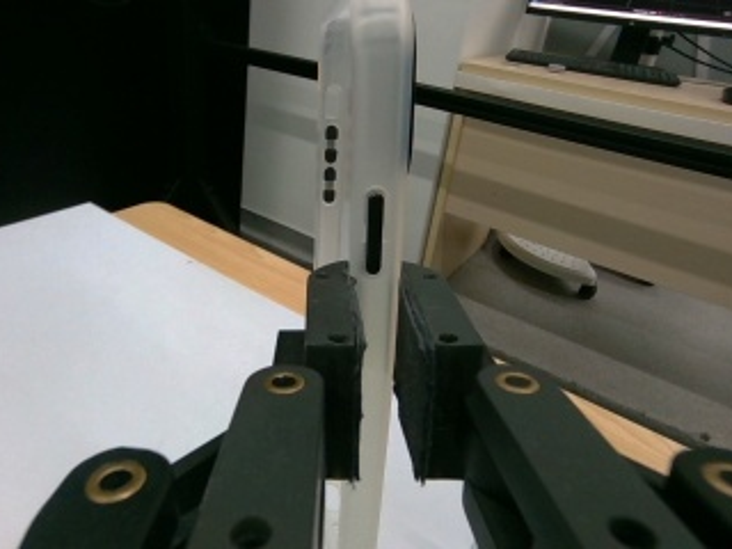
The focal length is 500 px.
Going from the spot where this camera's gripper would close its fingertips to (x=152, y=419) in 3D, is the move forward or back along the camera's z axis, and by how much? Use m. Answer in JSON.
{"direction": "forward", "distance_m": 0.211}

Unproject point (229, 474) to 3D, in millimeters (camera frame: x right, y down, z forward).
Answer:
(-15, 22, 53)

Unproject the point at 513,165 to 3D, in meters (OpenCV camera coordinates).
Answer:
(0.385, -0.286, 1.334)

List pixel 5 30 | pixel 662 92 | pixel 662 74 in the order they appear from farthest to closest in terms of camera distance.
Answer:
pixel 662 74, pixel 662 92, pixel 5 30

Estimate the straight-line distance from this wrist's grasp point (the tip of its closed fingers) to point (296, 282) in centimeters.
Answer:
43.0

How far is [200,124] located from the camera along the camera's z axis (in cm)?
145.2

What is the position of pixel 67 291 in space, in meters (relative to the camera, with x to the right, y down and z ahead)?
(-0.271, 0.015, 0.431)

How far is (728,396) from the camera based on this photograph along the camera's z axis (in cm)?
145.3

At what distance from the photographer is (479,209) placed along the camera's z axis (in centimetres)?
144.0

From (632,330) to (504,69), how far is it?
970mm

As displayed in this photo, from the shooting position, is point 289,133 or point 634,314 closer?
point 289,133

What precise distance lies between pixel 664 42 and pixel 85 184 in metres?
1.79

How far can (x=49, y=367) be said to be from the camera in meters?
0.35

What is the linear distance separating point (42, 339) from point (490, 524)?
1.342 feet

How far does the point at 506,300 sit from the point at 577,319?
230mm

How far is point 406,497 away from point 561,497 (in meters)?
0.28

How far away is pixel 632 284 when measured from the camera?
1.95 m

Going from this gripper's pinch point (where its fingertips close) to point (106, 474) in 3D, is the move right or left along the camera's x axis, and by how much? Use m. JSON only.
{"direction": "left", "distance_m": 0.030}

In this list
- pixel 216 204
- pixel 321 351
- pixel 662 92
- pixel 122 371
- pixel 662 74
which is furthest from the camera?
pixel 216 204

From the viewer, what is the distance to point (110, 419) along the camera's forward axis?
318 mm

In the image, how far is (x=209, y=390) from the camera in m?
0.36

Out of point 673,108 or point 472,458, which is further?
point 673,108

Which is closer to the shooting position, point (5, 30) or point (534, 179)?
point (5, 30)

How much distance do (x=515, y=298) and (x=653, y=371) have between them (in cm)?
45.4

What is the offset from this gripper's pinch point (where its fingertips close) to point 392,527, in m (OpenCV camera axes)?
(0.014, 0.138, 0.172)

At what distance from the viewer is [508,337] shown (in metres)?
1.56

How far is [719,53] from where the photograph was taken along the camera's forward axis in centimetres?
164.1
